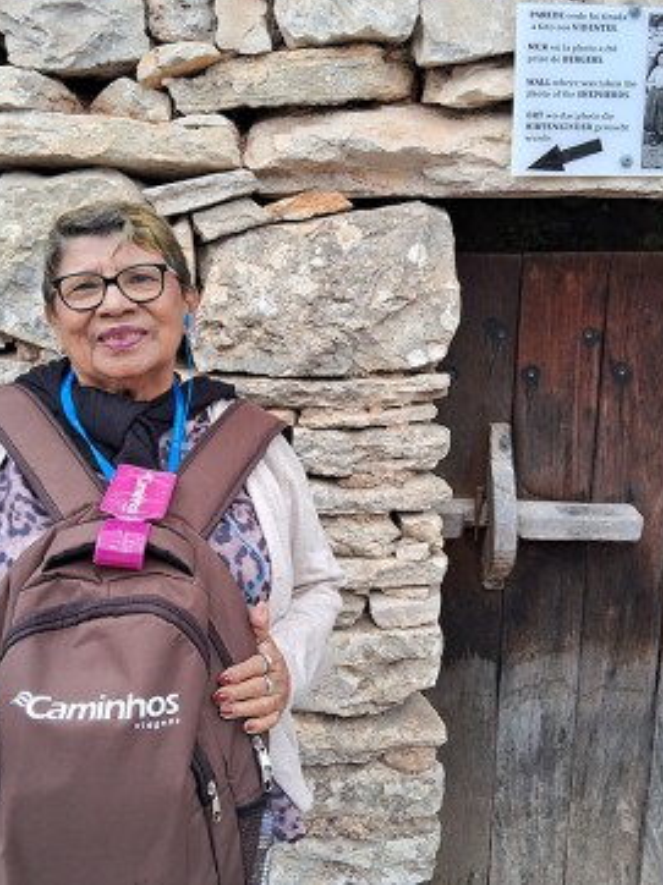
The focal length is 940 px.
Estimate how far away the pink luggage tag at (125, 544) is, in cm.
103.3
